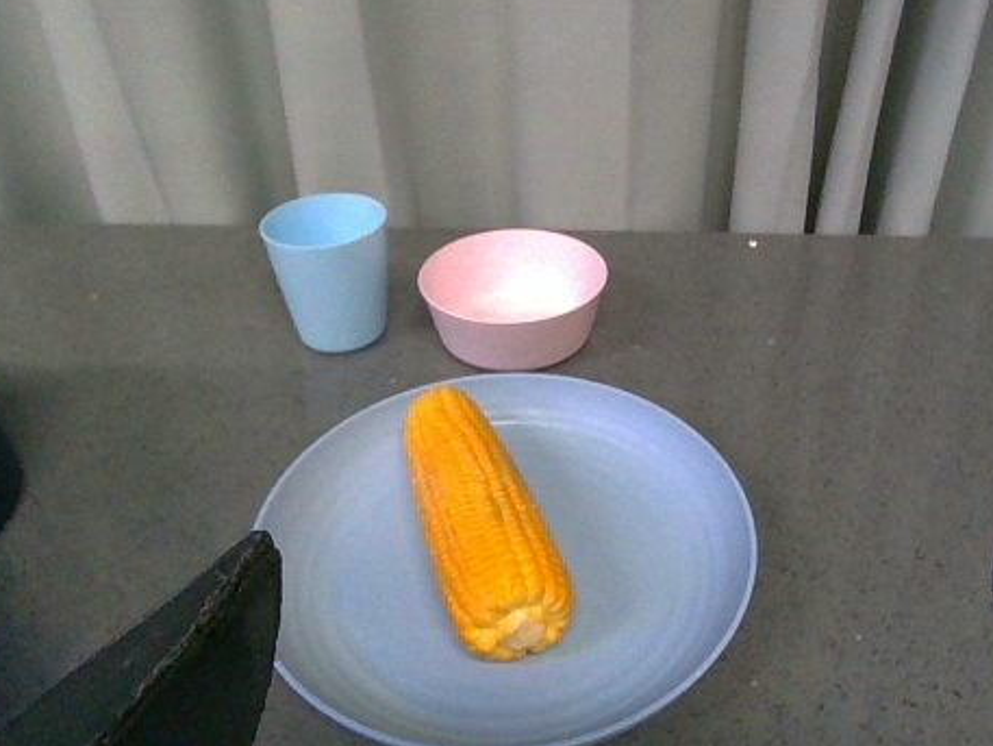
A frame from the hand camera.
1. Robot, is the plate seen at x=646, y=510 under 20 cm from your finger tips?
no
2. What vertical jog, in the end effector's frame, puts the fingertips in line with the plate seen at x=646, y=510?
21.0 cm down
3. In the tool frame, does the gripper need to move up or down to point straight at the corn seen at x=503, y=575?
down
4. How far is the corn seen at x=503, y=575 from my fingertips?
25.3 cm
